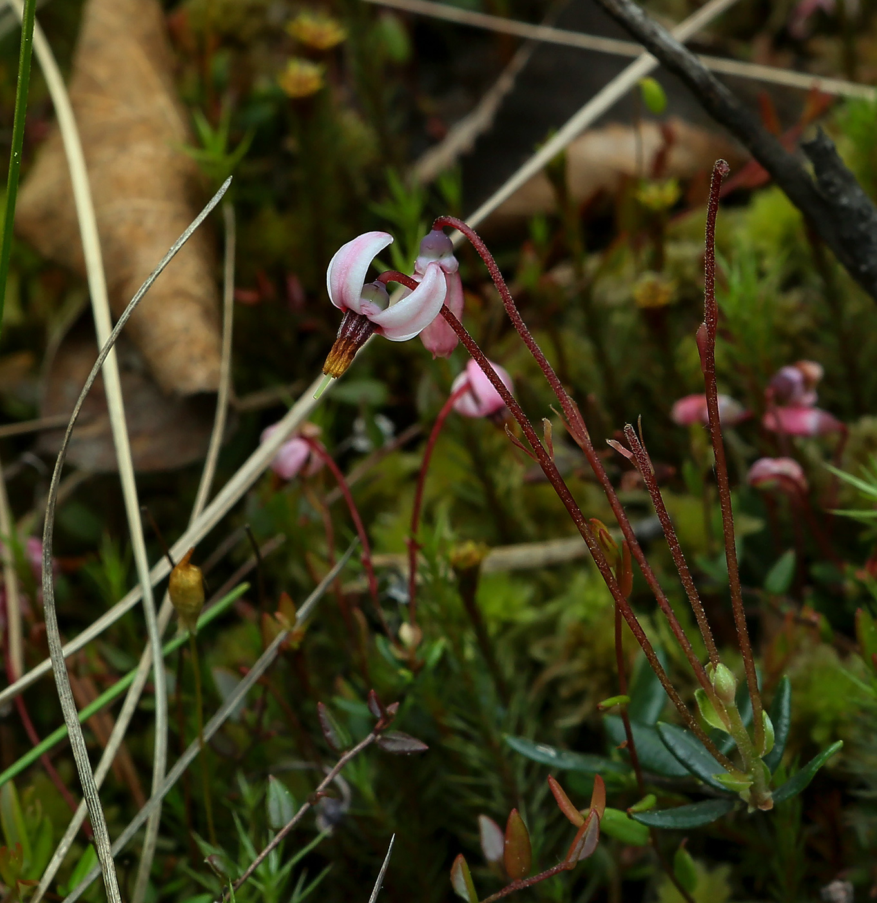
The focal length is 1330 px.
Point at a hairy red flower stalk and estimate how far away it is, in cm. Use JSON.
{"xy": [721, 458], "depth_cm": 7.7}
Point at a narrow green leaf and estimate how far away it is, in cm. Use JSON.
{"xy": [566, 758], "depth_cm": 8.6}
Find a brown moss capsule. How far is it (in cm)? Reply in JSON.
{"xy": [187, 591], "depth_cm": 8.3}
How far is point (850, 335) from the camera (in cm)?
11.4
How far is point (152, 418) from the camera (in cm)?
12.2
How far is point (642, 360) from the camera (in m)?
0.12
